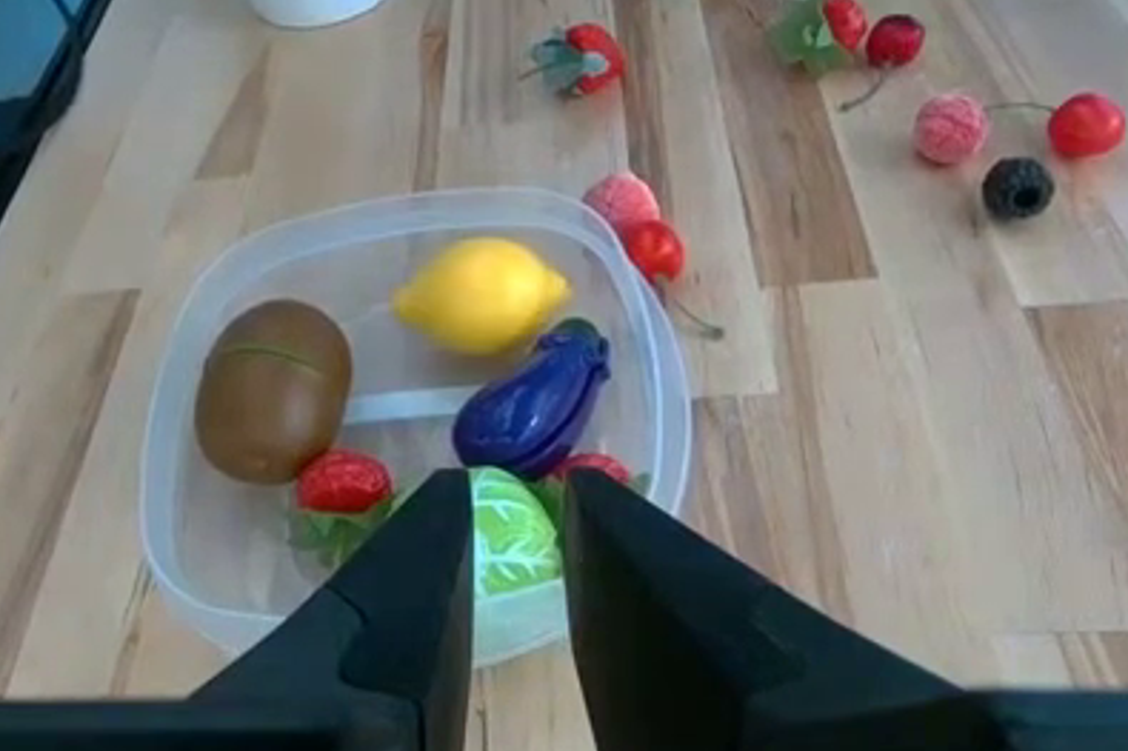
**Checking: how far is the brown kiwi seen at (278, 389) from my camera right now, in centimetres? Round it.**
Somewhere near 31 centimetres.

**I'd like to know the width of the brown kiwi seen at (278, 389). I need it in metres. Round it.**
I'd estimate 0.05 metres.

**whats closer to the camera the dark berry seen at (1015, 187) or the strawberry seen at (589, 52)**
the dark berry

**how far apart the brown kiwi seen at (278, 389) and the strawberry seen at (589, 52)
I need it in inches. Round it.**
I get 9 inches.

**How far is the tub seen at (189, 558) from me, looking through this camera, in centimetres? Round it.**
It's roughly 33 centimetres from the lens.

